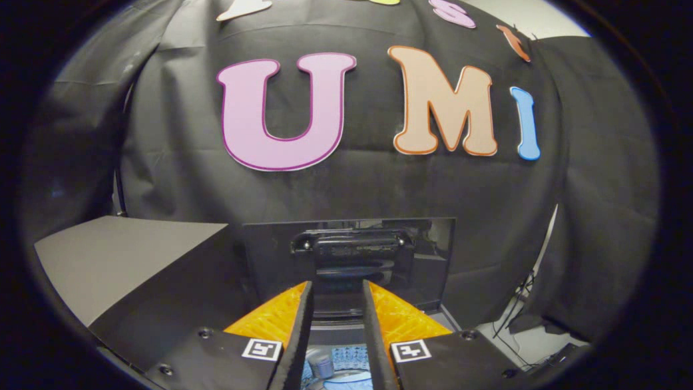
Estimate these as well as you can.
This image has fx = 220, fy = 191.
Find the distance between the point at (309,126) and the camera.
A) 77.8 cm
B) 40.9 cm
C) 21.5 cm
B) 40.9 cm
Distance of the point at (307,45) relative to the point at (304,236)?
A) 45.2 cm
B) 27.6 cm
A) 45.2 cm
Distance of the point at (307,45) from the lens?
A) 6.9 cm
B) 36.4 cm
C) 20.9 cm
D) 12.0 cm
B) 36.4 cm
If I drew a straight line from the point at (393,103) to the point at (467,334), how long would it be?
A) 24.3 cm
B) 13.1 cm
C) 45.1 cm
C) 45.1 cm
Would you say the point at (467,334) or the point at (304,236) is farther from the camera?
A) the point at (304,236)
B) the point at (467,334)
A) the point at (304,236)
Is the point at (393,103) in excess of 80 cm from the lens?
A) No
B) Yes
A) No
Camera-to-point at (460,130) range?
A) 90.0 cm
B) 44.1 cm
B) 44.1 cm
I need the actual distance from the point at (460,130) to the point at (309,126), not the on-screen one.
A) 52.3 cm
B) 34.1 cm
B) 34.1 cm
